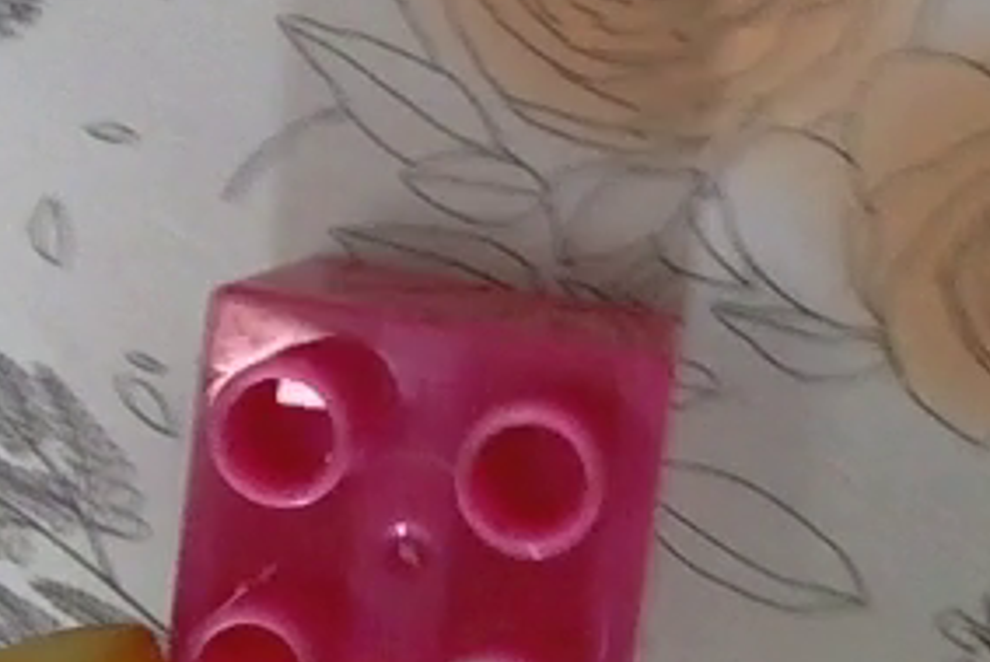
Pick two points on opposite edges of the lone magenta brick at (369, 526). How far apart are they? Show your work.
Real size ≈ 3.2 cm
Opposite edges: (188, 500), (648, 566)
Size in pixels = sqrt((648 - 188)^2 + (566 - 500)^2) = 465 px
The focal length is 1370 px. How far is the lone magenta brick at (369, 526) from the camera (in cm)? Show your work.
Depth = focal length * real size / size in pixels = 1370 * 3.2 / 465 = 9.4 cm
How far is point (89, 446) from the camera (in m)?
0.11
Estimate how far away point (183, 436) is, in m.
0.11
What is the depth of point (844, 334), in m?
0.11
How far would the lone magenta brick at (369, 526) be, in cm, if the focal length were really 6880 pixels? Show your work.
Depth = focal length * real size / size in pixels = 6880 * 3.2 / 465 = 47.3 cm
